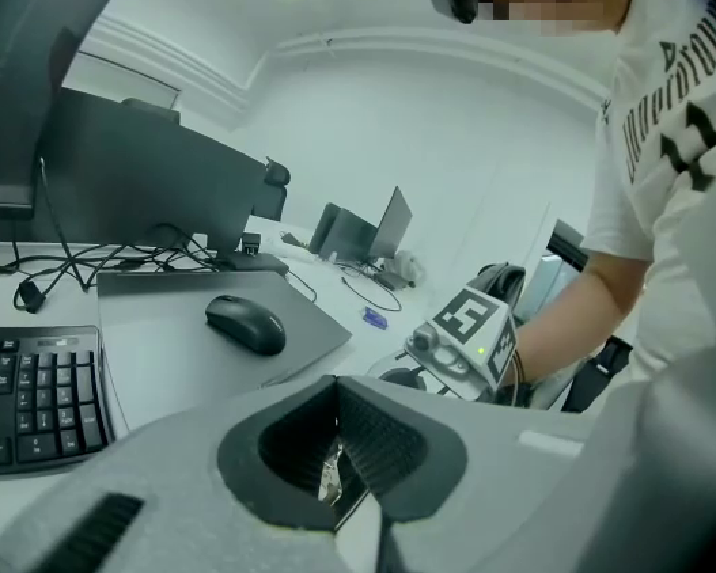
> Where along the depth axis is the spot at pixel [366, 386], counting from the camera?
~99 mm
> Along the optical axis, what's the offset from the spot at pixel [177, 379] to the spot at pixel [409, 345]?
~89 mm
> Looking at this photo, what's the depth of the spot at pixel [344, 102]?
~1801 mm
